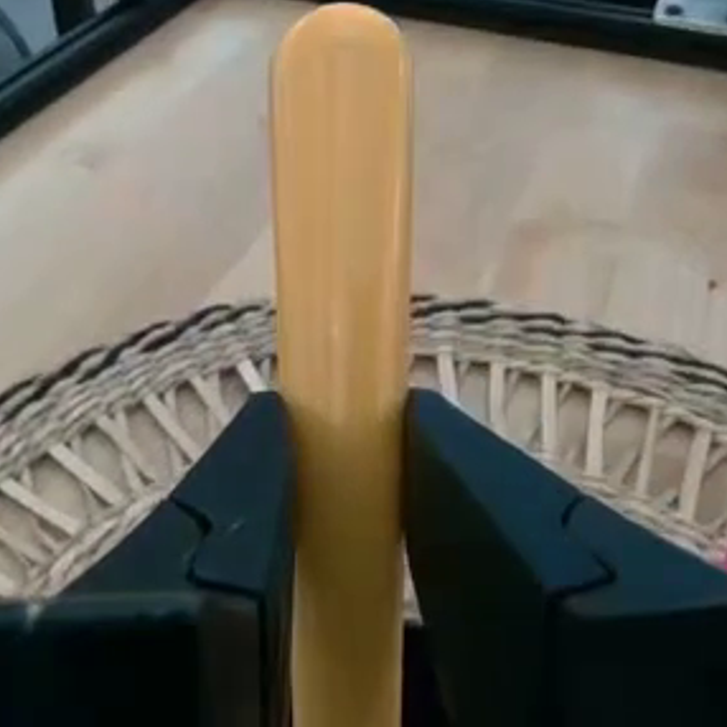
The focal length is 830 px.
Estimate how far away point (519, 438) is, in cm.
26.1
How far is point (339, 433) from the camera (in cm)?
9.6
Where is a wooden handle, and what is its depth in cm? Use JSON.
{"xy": [339, 357], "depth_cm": 9.5}
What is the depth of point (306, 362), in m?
0.096
